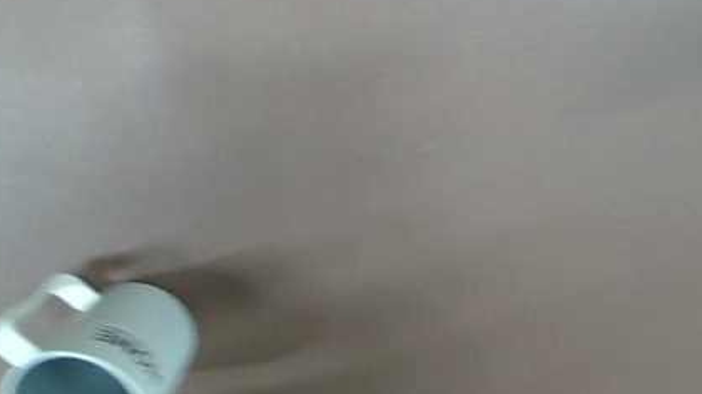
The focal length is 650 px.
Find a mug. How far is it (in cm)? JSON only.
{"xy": [96, 359], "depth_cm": 34.7}
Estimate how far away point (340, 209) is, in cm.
42.6
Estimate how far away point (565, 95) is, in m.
0.396
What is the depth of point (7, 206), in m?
0.432
